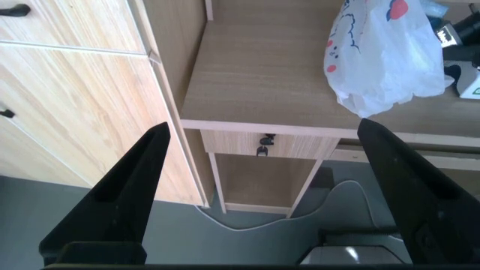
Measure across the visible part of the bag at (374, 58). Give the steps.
Real span ≈ 18.2 cm
Edges: (324, 58), (442, 58)
Span in the image = 442 − 324 = 118 px
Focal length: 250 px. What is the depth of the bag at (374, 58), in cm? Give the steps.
Distance from the camera = focal length × real span / span in the image = 250 × 18.2 / 118 = 38.6 cm
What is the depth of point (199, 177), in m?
0.82
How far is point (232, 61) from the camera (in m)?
0.56
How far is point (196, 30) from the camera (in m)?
0.60
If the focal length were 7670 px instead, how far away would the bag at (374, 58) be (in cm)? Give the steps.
Distance from the camera = focal length × real span / span in the image = 7670 × 18.2 / 118 = 1183.0 cm
